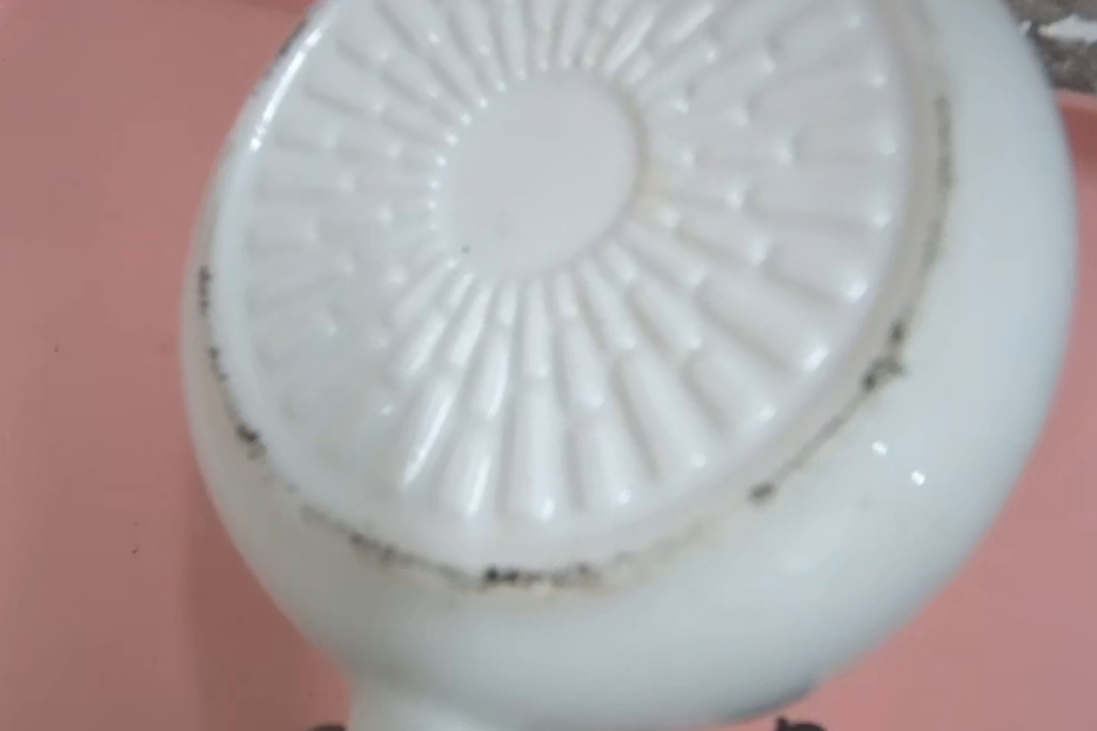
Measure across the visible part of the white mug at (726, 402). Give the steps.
Physical size ≈ 7.6 cm
Endpoints: (212, 491), (1063, 345)
Size in pixels = √((1063 − 212)² + (491 − 345)²) = 863 px
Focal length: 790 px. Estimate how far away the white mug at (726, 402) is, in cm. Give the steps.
Distance = focal length × physical size ÷ size in pixels = 790 × 7.6 ÷ 863 = 7.0 cm
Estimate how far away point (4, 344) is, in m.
0.218
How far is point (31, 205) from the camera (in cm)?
23.6
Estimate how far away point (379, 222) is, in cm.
8.4
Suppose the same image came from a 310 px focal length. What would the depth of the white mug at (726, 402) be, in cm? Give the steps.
Distance = focal length × physical size ÷ size in pixels = 310 × 7.6 ÷ 863 = 2.7 cm
